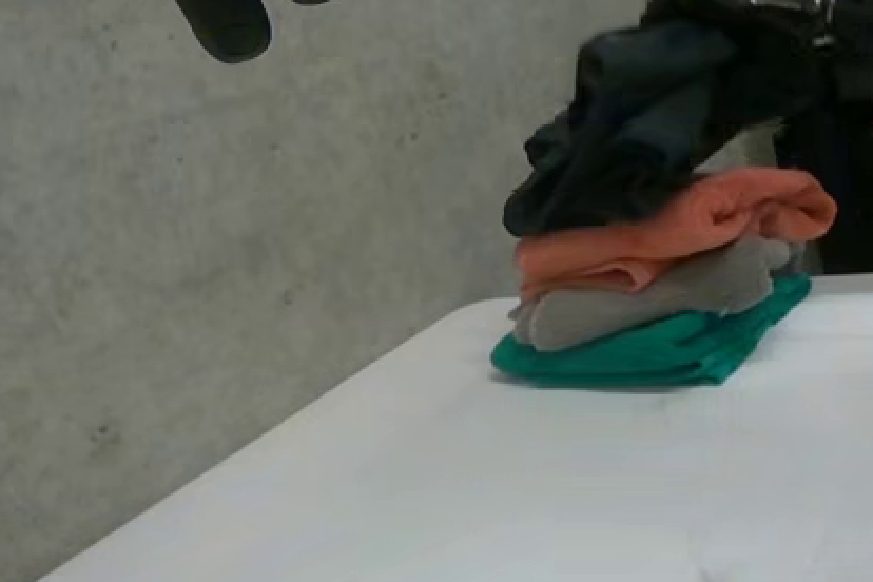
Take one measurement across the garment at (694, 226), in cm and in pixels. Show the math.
Actual size ≈ 24.9 cm
Endpoints: (524, 276), (822, 189)
Size in pixels = √((822 - 524)² + (276 - 189)²) = 310 px
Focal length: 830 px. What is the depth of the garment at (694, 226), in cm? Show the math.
Depth = focal length · actual size / size in pixels = 830 · 24.9 / 310 = 66.7 cm
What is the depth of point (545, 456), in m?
0.570
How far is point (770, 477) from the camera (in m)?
0.474
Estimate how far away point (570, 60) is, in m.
1.230
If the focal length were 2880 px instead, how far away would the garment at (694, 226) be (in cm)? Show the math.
Depth = focal length · actual size / size in pixels = 2880 · 24.9 / 310 = 231.3 cm
